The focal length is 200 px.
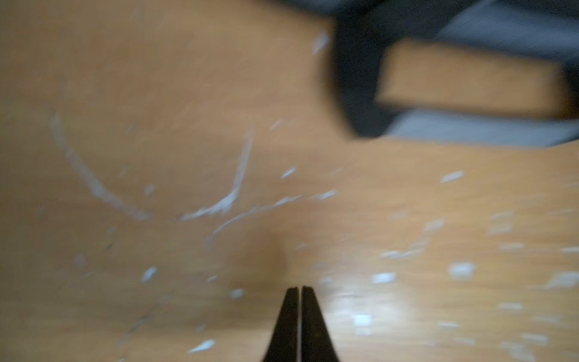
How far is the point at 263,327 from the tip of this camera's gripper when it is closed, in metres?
0.035

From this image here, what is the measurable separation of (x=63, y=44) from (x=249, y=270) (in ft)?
0.461

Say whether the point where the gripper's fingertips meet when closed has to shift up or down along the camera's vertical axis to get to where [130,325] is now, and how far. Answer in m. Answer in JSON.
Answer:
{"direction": "down", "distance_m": 0.020}

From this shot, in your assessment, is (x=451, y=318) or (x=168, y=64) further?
(x=451, y=318)

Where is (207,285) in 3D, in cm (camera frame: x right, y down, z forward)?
(-4.4, 5.3, 10.8)

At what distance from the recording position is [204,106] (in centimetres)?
10.6

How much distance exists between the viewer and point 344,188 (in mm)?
114

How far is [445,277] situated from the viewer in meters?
0.123

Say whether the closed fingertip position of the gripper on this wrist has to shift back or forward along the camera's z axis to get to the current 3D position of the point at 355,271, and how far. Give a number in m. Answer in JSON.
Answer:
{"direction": "forward", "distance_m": 0.021}

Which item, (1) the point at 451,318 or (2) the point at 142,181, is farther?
(1) the point at 451,318

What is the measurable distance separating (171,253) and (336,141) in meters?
0.105

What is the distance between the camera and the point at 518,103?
12.2 cm

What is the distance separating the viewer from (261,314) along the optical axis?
112 mm

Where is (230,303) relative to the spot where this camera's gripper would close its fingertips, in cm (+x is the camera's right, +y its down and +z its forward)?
(-3.3, 1.3, 1.4)

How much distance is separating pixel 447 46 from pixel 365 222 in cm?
10.4

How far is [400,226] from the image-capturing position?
11.8cm

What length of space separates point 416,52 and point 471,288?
137 mm

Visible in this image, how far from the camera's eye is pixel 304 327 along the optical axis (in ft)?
0.238

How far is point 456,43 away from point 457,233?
0.340 ft

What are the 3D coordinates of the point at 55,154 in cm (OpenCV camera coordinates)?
(-11.6, -1.1, 9.9)

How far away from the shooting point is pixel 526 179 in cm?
12.6

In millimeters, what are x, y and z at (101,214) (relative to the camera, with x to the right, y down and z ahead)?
(-96, 17, 102)

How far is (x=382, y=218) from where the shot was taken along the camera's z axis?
11.7cm

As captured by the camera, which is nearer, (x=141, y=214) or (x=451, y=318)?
(x=141, y=214)
